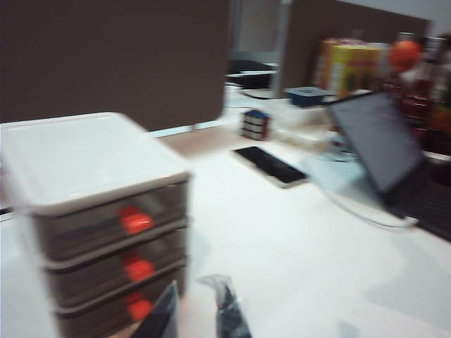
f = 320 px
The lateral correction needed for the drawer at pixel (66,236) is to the left.
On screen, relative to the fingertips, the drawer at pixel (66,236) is higher.
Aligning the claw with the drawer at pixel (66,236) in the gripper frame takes 11.4 centimetres left and 7.9 centimetres down.
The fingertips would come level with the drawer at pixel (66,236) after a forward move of 11.8 centimetres.
